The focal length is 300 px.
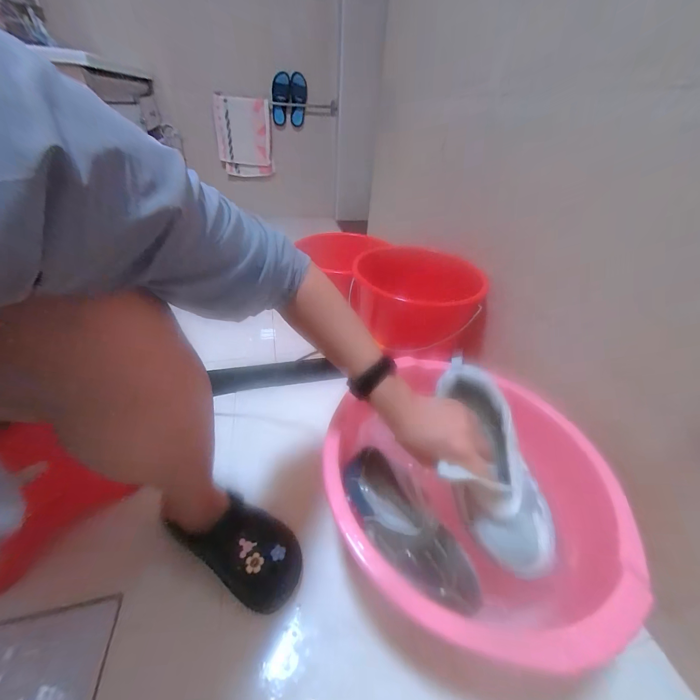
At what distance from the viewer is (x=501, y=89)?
594mm

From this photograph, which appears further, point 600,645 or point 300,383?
point 300,383

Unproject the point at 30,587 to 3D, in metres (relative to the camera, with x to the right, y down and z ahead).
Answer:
(-0.445, 0.331, 0.419)

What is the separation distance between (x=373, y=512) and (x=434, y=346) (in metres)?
0.339

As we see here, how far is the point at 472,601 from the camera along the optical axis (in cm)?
34.8

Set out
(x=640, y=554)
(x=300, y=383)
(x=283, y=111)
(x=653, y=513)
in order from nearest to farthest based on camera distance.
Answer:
(x=640, y=554), (x=653, y=513), (x=300, y=383), (x=283, y=111)

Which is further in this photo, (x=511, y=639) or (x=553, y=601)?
(x=553, y=601)

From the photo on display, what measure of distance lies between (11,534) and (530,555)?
2.236 ft

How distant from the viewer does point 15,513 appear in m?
0.430

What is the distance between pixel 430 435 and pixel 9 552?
60.8 cm

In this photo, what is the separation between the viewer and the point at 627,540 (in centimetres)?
35.2

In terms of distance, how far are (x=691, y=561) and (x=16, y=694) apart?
0.834 metres

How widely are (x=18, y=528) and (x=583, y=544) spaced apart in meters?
0.789

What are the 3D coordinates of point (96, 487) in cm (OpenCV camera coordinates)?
(-38.6, 20.9, 45.7)

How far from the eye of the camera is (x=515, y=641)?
0.910ft

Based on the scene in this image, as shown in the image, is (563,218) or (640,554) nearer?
(640,554)

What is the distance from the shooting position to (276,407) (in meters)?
0.693

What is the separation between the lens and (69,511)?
0.451 meters

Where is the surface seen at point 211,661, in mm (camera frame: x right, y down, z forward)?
(-175, 393, 379)

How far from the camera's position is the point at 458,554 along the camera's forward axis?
0.366 metres

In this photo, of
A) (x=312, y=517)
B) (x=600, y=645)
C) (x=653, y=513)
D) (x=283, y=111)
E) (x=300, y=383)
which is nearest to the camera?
(x=600, y=645)

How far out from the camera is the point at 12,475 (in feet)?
1.381

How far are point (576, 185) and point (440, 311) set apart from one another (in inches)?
12.63
